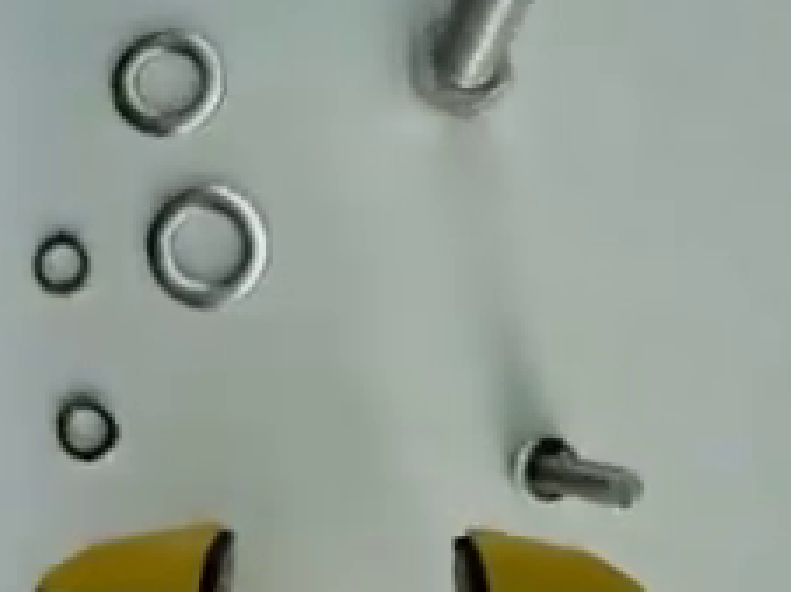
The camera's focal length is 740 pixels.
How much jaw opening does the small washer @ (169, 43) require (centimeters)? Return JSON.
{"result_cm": 3.5}
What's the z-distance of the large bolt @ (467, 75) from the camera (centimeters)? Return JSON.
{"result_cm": 21.1}
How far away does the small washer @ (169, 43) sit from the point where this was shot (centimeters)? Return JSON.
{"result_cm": 22.9}
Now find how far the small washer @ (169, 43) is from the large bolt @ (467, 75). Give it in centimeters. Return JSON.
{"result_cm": 9.3}
